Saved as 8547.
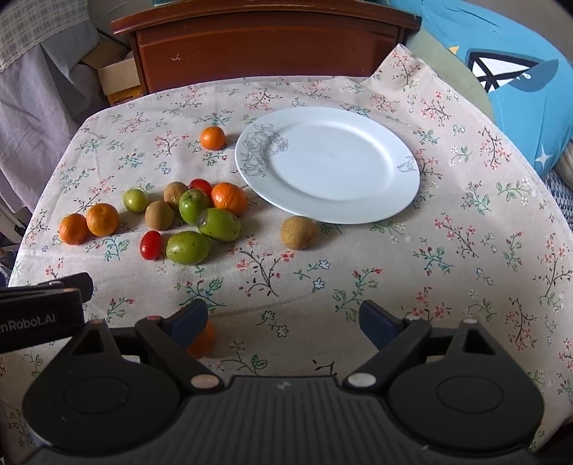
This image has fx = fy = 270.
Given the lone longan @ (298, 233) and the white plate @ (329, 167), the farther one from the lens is the white plate.
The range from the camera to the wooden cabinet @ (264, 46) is 13.4 inches.
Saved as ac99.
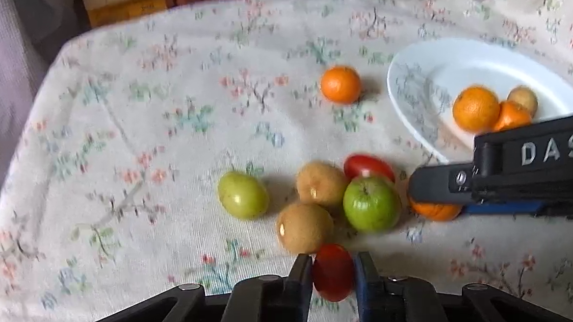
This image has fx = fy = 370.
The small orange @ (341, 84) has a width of 1.2 inches.
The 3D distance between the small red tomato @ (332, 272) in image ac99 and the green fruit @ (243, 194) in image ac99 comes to 2.8 inches.
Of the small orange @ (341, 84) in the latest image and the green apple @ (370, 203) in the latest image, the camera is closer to the green apple.
